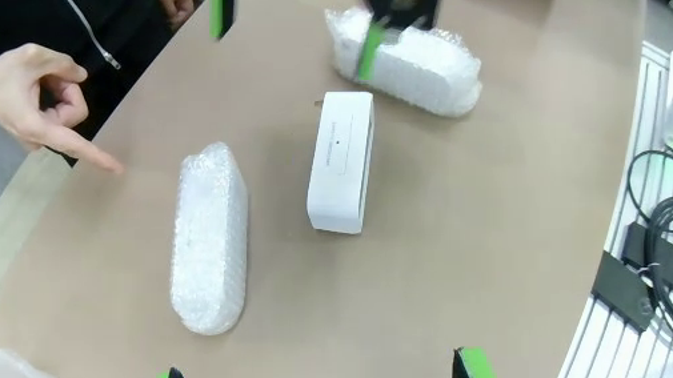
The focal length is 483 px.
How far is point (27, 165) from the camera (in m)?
1.723
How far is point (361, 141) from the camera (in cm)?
44.2
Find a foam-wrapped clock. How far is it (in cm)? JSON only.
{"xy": [211, 241], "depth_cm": 41.8}
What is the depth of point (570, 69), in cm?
52.1
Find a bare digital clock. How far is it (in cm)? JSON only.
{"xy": [341, 161], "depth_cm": 43.7}
